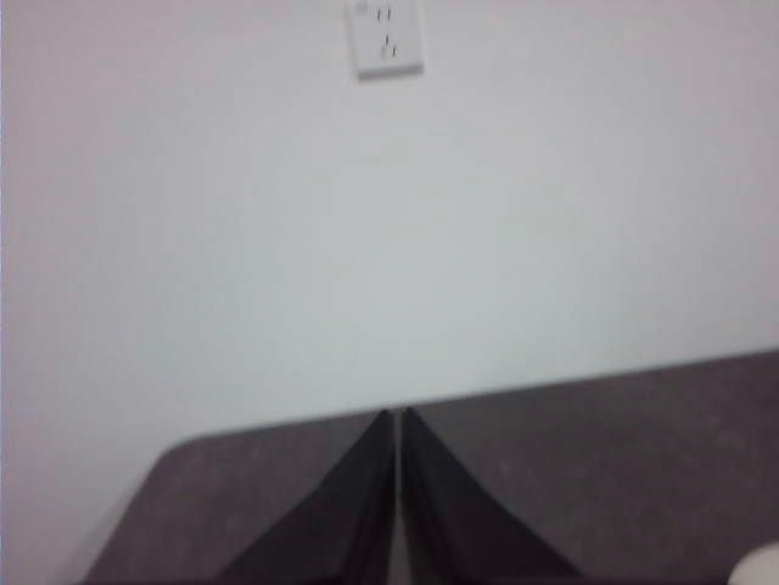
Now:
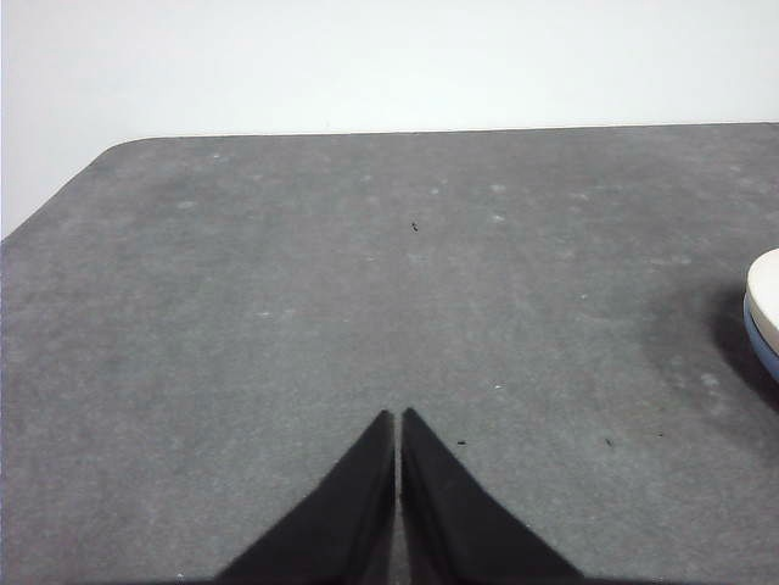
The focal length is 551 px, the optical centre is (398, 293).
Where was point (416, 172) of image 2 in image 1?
hidden
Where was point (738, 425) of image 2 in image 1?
out of view
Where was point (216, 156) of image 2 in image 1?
[255, 454]
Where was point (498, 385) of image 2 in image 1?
out of view
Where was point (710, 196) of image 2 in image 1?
[694, 463]
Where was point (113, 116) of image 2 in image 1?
[167, 424]
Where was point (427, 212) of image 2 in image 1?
hidden
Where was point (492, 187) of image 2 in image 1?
[500, 469]
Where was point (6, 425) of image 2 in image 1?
out of view
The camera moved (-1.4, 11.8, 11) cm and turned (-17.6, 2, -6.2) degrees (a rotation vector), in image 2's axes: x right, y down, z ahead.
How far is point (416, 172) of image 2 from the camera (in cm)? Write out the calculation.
Match in image 1: hidden, so can't triangulate
Depth ≈ 59.4 cm
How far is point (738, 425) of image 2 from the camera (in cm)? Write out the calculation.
Match in image 1: out of view, so can't triangulate
Depth ≈ 28.2 cm
